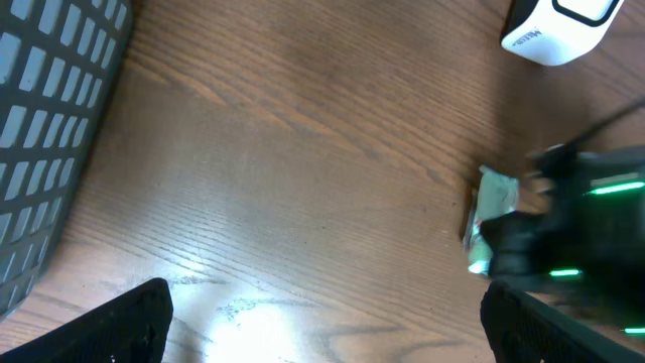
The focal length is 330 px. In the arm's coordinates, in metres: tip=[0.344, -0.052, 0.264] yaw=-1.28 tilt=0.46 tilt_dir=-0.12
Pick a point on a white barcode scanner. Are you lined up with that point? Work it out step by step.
White barcode scanner: pixel (556, 28)
Going straight down, the gripper lands at: (274, 202)
Offset right in the picture ≈ 0.297 m
Offset up in the picture ≈ 0.194 m
Picture right, in the arm's axes = (cos(yaw), sin(yaw)) = (cos(-1.28), sin(-1.28)) = (0.287, -0.958)
Picture up, in the arm's axes = (-sin(yaw), cos(yaw)) = (0.958, 0.287)
Move = offset right × picture right + offset up × picture up = 0.297 × (0.287, -0.958) + 0.194 × (0.958, 0.287) = (0.271, -0.229) m
Target = tip + move = (0.344, -0.052) + (0.271, -0.229) = (0.615, -0.281) m
Length of the move = √(0.271² + (-0.229)²) = 0.355 m
Lined up (within 0.02 m)? 0.355 ≥ 0.02, so no
